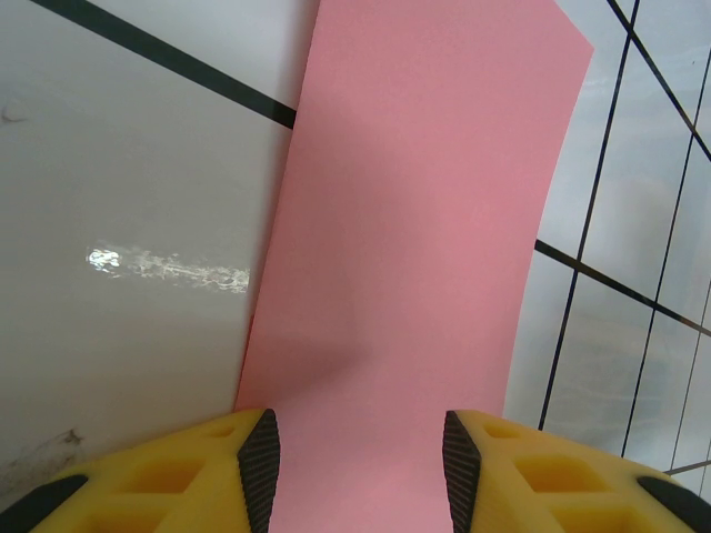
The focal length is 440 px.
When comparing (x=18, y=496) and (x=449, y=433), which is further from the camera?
(x=449, y=433)

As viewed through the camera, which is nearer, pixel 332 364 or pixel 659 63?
pixel 332 364

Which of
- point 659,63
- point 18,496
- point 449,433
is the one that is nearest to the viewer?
point 18,496

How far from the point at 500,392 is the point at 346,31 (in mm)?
120

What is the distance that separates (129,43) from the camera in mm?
70

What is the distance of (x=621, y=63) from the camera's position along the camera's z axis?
17.8 cm

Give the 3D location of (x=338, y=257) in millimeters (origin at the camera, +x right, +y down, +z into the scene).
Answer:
(-3, -3, 100)

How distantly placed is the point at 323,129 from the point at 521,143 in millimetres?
77

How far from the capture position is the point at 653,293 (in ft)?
0.77

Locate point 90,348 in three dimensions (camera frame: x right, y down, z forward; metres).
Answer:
(-0.043, 0.013, 0.072)

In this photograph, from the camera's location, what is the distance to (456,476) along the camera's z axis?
0.275 ft

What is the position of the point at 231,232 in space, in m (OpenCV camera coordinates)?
(-0.023, -0.007, 0.085)

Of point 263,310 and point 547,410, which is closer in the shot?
point 263,310

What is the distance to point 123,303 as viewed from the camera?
7.4 centimetres

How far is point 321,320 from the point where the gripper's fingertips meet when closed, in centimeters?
2.5

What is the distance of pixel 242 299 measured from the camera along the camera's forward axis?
0.288ft

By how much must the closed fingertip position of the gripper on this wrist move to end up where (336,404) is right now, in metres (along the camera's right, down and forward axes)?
(-0.006, -0.002, 0.011)

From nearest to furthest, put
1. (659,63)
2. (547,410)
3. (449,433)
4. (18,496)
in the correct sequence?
1. (18,496)
2. (449,433)
3. (547,410)
4. (659,63)

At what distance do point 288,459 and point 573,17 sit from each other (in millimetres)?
168

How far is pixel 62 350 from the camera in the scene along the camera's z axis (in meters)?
0.07

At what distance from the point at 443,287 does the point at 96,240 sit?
0.09 meters

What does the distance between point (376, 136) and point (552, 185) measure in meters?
0.09

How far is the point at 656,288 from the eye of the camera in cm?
23.6

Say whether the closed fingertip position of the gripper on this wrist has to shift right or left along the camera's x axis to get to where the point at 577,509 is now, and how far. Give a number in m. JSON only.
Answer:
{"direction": "right", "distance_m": 0.028}

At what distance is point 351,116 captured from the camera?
3.87 inches

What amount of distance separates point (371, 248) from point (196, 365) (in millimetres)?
47

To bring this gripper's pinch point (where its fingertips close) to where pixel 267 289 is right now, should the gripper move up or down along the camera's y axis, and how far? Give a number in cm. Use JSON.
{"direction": "up", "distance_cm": 3.0}
